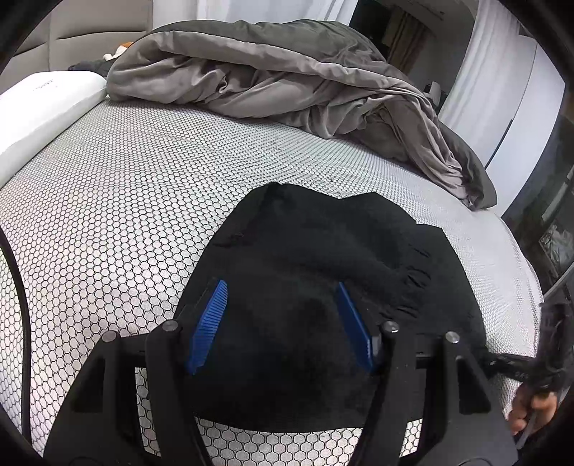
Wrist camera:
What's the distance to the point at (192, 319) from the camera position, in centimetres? Somewhere near 8.6 cm.
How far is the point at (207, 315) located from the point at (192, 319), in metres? Best guess: 0.011 m.
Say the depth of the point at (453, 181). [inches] The point at (453, 181) sits about 26.2 in away.
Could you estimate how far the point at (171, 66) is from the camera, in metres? Looks like 0.390 m.
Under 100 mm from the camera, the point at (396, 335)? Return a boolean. True
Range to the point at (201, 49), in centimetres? 36.7 cm or so.
